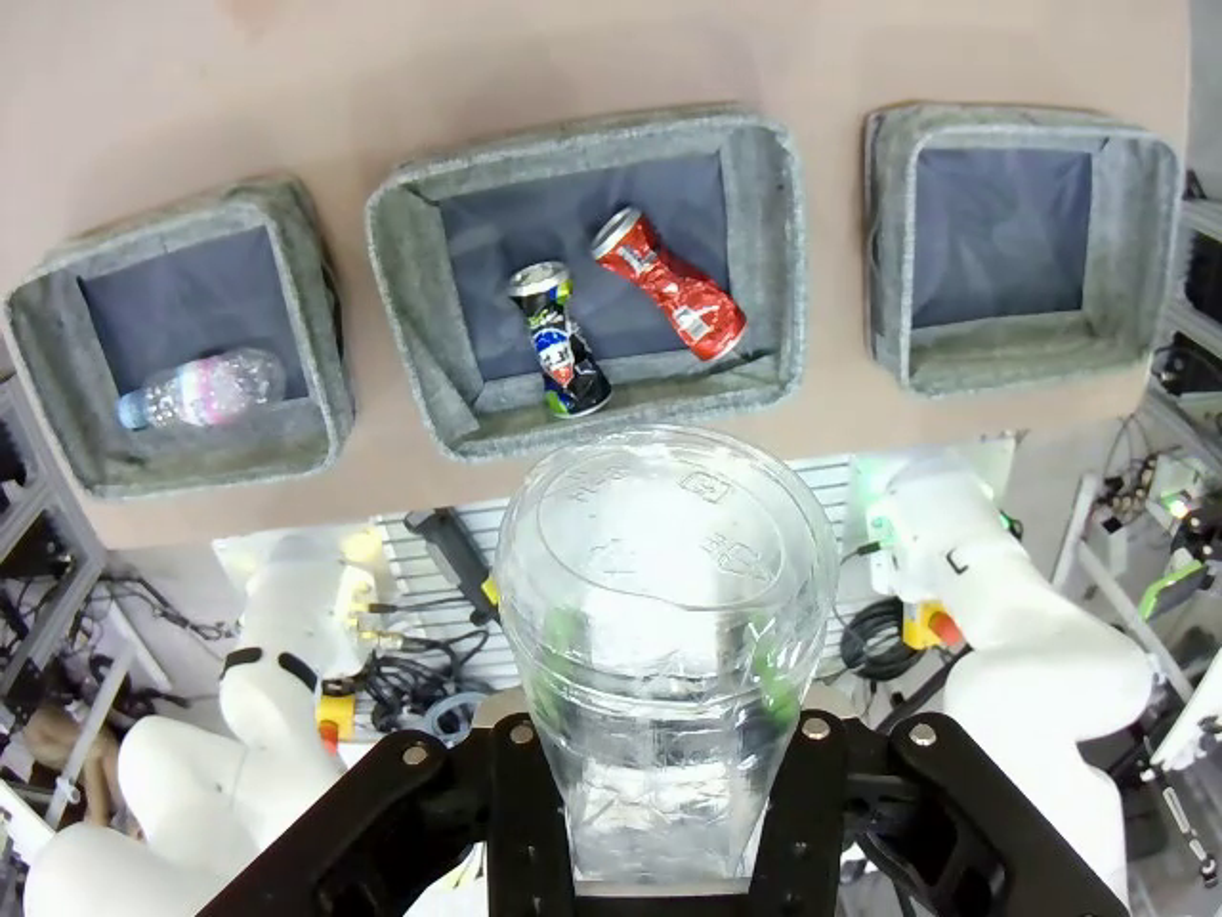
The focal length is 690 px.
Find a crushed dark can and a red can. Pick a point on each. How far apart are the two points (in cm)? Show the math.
Crushed dark can: at (541, 287), depth ≈ 47.4 cm
Red can: at (711, 323), depth ≈ 50.4 cm
Offset in the image plane ≈ 12.5 cm
Depth offset = 50.4 - 47.4 = 3.0 cm
Straight-line distance = √(offset in the image plane² + depth offset²) = √(12.5² + 3.0²) = 12.9 cm
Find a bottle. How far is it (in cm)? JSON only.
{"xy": [214, 390], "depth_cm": 49.3}
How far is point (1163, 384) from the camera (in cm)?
147.7
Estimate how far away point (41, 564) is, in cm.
144.7
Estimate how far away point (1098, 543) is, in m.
1.867
